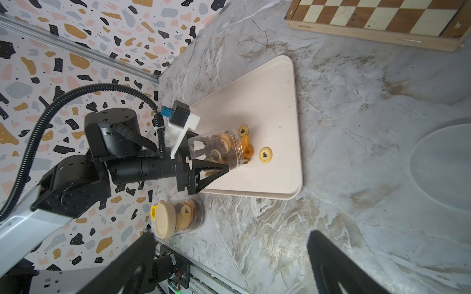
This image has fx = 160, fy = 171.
Q1. Depth of the tray at (255, 101) from the viewer?
[A] 15 inches
[B] 28 inches
A1. A

Q2. Could you estimate how far the wooden chessboard at (427, 23) is from the camera?
[A] 3 inches
[B] 7 inches
[C] 12 inches
[D] 4 inches
A2. B

Q3. What translation, sideways and vertical only, points the jaws at the tray at (255, 101)?
[A] right by 2 inches, up by 0 inches
[B] left by 2 inches, up by 0 inches
A3. A

Q4. To point the jaws dead-on at the wooden chessboard at (427, 23), how much should they move horizontally and vertically in the gripper frame?
[A] left by 9 inches, up by 5 inches
[B] left by 9 inches, down by 5 inches
[C] right by 9 inches, down by 5 inches
[D] right by 9 inches, up by 5 inches
A4. D

